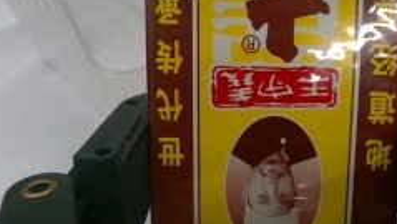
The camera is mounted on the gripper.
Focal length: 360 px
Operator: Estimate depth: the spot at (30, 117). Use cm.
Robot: About 22.8 cm
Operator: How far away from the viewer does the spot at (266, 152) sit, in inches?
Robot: About 3.1 in
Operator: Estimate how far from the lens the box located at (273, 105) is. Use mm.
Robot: About 78 mm
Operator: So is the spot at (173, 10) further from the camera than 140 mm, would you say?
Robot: No
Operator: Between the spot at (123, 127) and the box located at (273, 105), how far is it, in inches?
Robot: About 1.3 in
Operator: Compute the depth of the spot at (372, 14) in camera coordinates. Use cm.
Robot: About 7.2 cm
